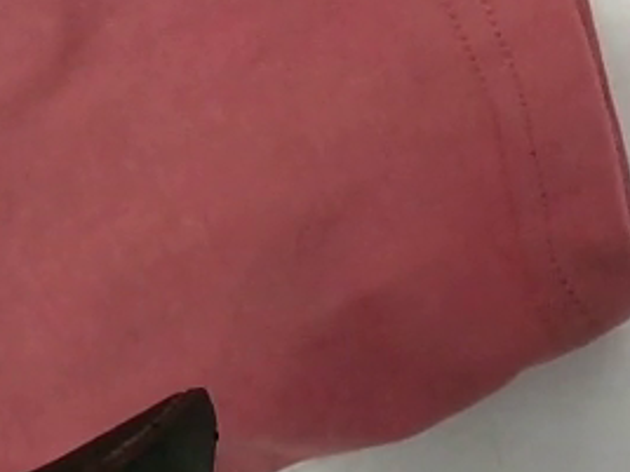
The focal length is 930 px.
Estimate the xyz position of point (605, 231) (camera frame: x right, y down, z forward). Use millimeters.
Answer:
(55, -1, 172)

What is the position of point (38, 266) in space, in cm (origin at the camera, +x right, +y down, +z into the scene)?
(-5.3, 0.6, 19.0)

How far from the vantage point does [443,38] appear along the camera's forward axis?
0.172 meters

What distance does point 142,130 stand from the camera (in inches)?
7.21

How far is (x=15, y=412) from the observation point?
197 millimetres

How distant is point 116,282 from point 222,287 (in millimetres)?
21

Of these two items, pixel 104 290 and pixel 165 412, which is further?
pixel 104 290

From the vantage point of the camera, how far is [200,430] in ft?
0.482

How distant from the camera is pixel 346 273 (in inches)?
7.17

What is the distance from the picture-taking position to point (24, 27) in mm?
183

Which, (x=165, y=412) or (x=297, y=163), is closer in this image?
(x=165, y=412)

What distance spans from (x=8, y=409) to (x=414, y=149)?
0.098m

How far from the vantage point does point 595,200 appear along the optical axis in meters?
0.172

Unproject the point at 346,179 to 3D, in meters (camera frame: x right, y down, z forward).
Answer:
(0.006, -0.011, 0.179)

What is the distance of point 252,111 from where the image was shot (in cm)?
18.0

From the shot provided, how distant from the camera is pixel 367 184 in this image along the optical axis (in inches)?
7.03

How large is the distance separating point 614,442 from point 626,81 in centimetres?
7.3

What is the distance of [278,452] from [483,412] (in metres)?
0.043

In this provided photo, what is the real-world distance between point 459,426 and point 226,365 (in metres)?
0.048

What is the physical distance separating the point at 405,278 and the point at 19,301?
0.250ft
